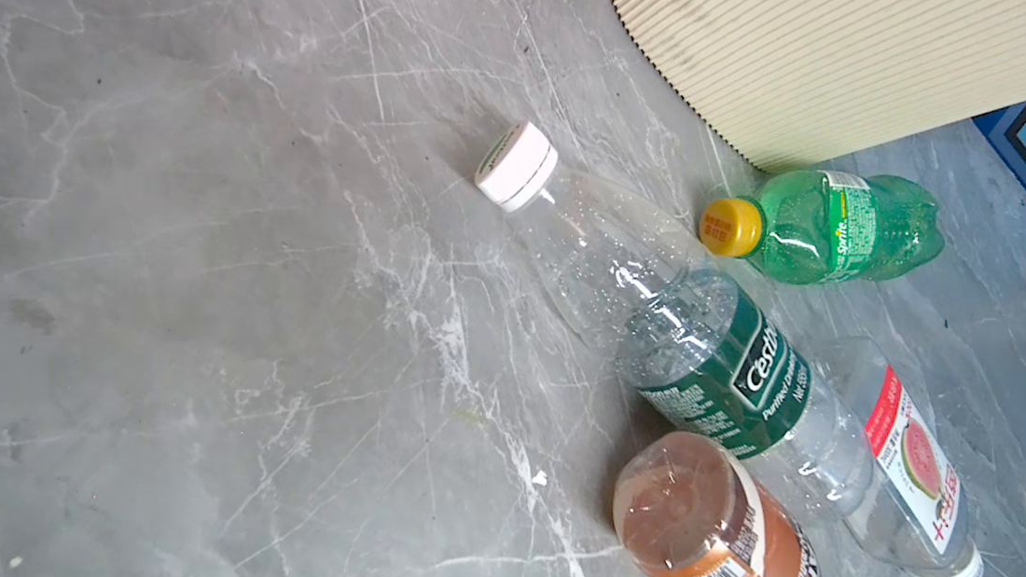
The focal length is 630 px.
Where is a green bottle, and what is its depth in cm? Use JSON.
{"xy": [822, 228], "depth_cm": 34.5}
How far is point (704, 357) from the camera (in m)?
0.26
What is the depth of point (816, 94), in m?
0.34
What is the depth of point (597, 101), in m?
0.34
